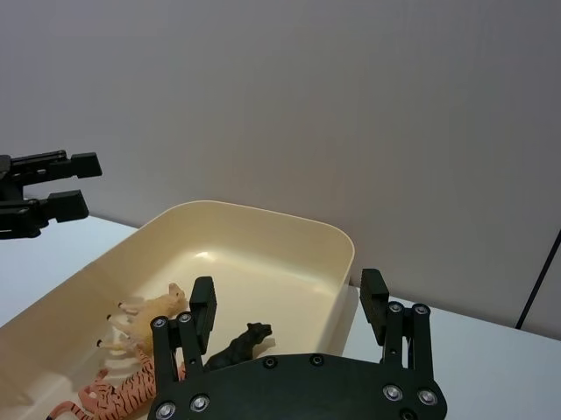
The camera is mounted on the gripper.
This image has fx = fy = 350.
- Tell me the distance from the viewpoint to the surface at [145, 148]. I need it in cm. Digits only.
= 46.8
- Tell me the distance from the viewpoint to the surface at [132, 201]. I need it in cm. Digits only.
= 53.2
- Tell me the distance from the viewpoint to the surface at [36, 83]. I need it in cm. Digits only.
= 48.5
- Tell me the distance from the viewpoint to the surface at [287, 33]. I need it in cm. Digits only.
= 32.6
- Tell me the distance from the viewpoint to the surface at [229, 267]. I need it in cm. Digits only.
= 46.2
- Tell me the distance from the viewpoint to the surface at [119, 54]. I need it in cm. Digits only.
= 40.9
